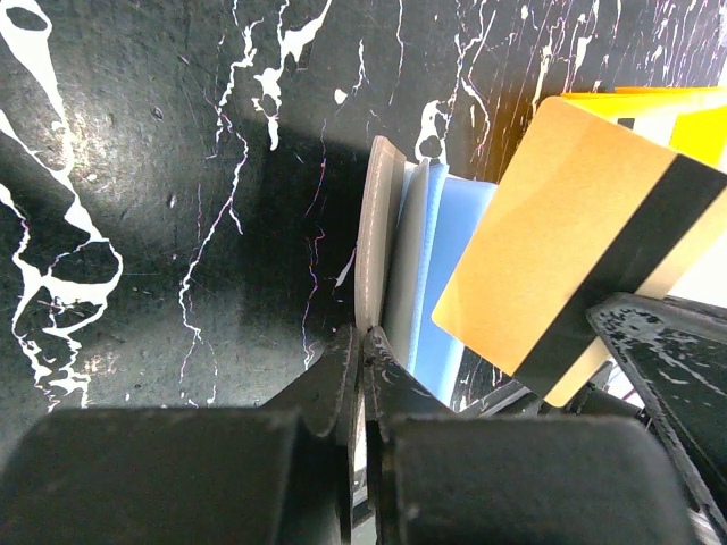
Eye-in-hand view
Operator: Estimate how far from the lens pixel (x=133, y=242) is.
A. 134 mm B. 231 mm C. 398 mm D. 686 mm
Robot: A.
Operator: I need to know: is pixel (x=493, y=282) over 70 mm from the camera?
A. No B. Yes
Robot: B.
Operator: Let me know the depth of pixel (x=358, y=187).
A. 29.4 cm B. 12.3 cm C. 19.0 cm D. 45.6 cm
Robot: C.
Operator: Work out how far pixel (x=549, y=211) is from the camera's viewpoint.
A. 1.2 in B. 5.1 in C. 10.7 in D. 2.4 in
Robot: B.
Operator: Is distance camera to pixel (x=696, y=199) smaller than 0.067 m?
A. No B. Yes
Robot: A.
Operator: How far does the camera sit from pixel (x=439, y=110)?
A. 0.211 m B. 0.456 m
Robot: A.
